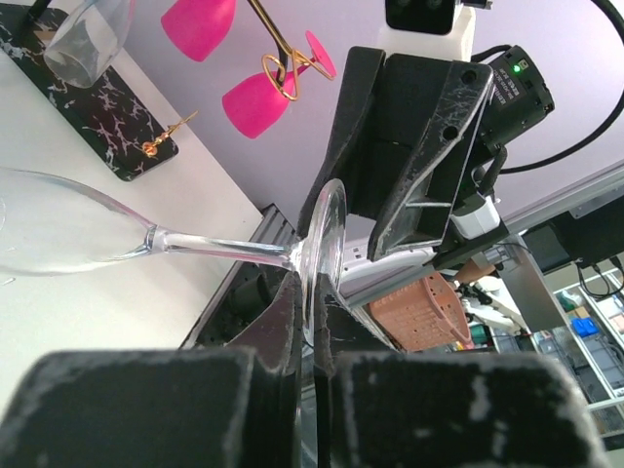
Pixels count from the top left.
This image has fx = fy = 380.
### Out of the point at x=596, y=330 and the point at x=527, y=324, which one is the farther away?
the point at x=596, y=330

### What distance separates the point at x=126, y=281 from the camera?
453 millimetres

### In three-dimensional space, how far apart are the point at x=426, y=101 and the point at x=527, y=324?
1061 millimetres

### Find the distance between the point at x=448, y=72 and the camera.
202 millimetres

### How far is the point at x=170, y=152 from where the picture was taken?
618 millimetres

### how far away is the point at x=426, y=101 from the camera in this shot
212 millimetres

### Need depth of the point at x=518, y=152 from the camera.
688 millimetres

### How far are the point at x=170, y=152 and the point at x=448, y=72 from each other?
520 millimetres

